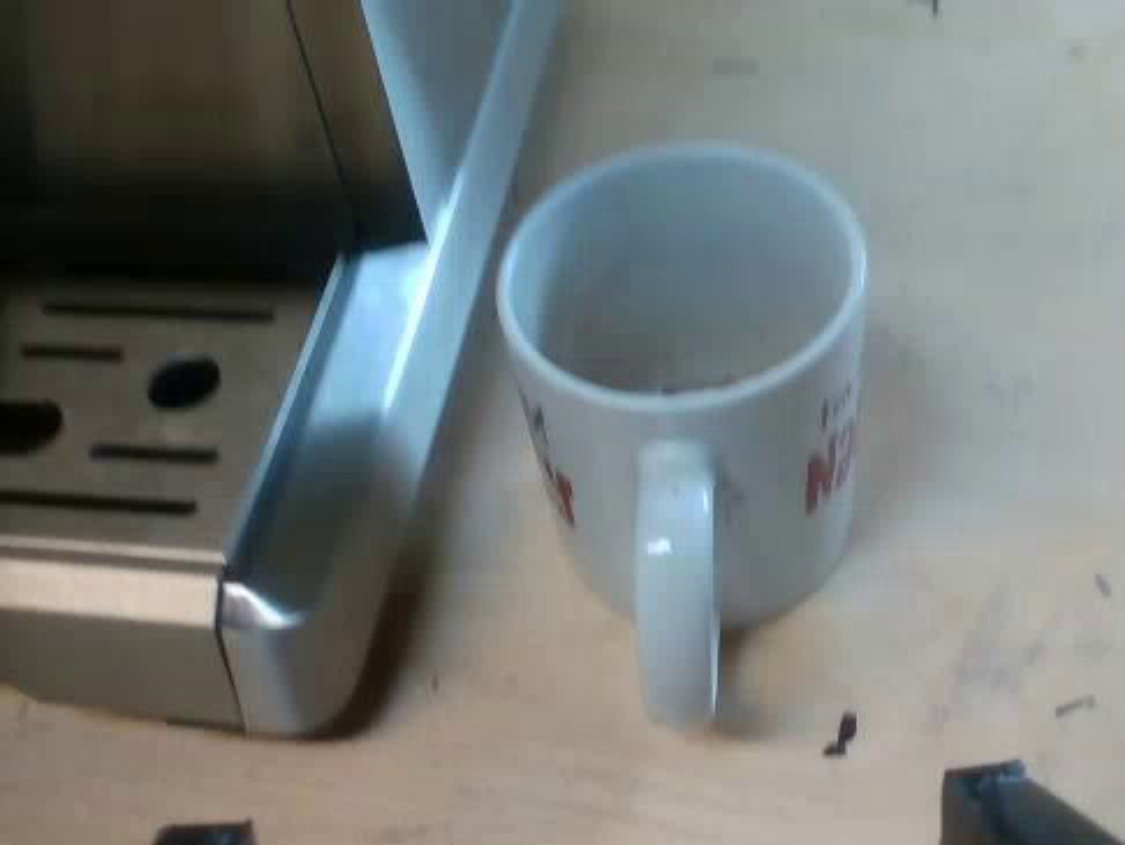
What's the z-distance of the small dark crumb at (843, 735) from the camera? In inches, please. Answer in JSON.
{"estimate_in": 13.8}

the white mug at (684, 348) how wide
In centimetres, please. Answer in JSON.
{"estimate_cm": 7.8}

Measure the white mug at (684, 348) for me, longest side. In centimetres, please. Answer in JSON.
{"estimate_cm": 13.5}

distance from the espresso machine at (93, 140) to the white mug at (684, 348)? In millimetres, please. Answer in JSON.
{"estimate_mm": 166}

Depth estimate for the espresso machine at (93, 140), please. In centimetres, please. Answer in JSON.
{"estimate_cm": 37.9}

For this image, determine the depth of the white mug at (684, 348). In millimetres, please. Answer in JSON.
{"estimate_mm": 375}

